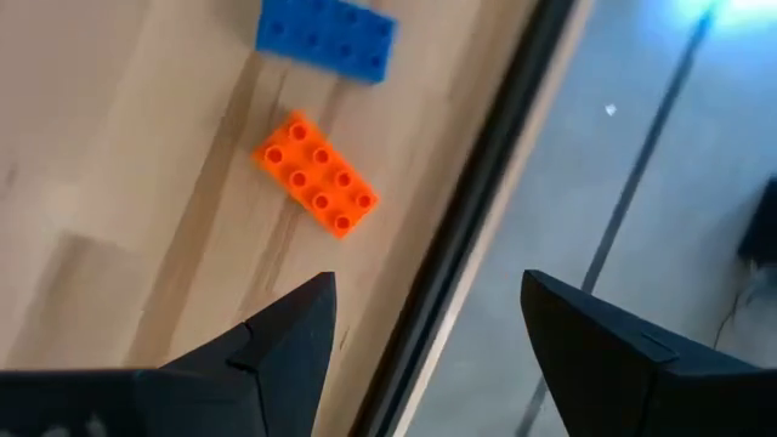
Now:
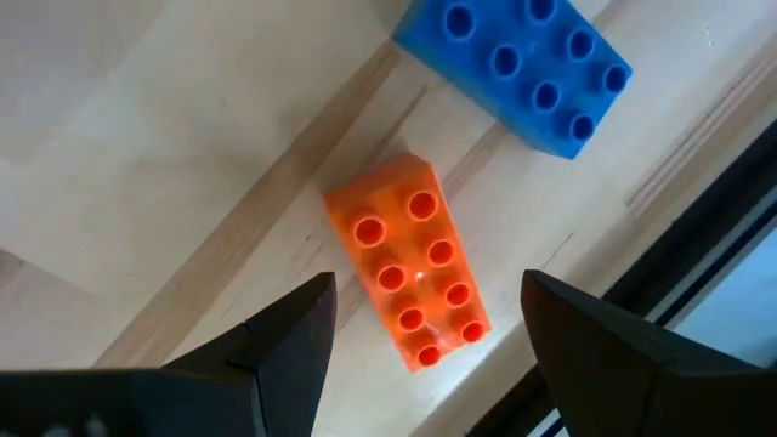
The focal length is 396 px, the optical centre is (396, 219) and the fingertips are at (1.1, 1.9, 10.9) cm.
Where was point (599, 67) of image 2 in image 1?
[370, 25]
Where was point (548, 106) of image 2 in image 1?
[348, 55]
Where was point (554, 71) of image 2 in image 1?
[345, 35]
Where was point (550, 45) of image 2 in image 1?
[335, 22]
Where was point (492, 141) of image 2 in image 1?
[340, 90]
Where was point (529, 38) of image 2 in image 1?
[323, 22]
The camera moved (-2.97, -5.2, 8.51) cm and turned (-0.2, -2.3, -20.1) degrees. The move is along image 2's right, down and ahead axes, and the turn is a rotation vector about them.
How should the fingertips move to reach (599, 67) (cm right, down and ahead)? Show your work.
In image 1: (370, 25)
Lens distortion: small
Without the rotation = (370, 25) rotated by (0.2, 2.3, 20.1) degrees = (454, 29)
Disparity in x = 454 - 599 = -145 px
Pixels from centre = 454 - 396 = 58 px
Depth = (focal length · move right - pixels from centre · move ahead) / disparity = (396 · (-2.97) - 58 · 8.51) / (-145) = (-1176.12 - 493.58) / (-145) = -1669.7 / (-145) = 11.5 cm
Right of the camera = (x - centre x) · depth / focal length = (599 - 396) · 11.5 / 396 = 5.9 cm
Down from the camera = (y - centre y) · depth / focal length = (67 - 219) · 11.5 / 396 = -4.4 cm
Offset = (right, down, depth) - fingertips = (5.9, -4.4, 11.5) - (1.1, 1.9, 10.9) = (4.8, -6.3, 0.6) cm
Would the fingertips close on that exact spot? no
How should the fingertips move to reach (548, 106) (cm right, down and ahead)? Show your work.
In image 1: (348, 55)
Lens distortion: small
Without the rotation = (348, 55) rotated by (0.2, 2.3, 20.1) degrees = (423, 50)
Disparity in x = 423 - 548 = -125 px
Pixels from centre = 423 - 396 = 27 px
Depth = (focal length · move right - pixels from centre · move ahead) / disparity = (396 · (-2.97) - 27 · 8.51) / (-125) = (-1176.12 - 229.77) / (-125) = -1405.89 / (-125) = 11.2 cm
Right of the camera = (x - centre x) · depth / focal length = (548 - 396) · 11.2 / 396 = 4.3 cm
Down from the camera = (y - centre y) · depth / focal length = (106 - 219) · 11.2 / 396 = -3.2 cm
Offset = (right, down, depth) - fingertips = (4.3, -3.2, 11.2) - (1.1, 1.9, 10.9) = (3.2, -5.1, 0.3) cm
Would the fingertips close on that exact spot? no
